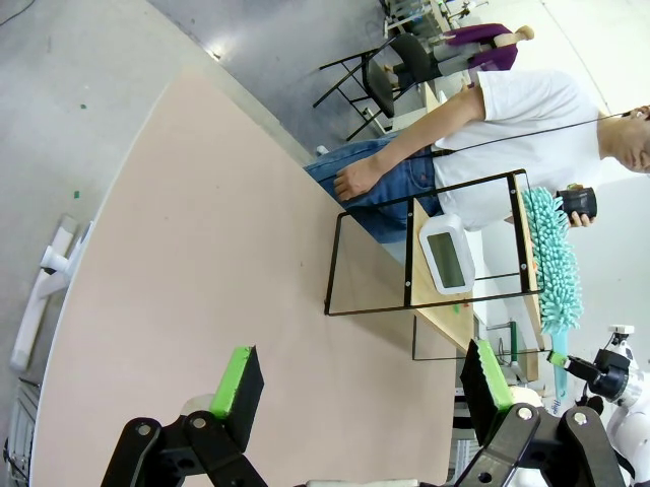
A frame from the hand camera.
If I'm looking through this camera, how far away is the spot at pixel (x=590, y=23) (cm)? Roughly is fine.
255
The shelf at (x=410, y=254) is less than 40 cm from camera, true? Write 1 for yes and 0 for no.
0
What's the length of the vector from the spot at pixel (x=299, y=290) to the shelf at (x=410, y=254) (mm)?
188
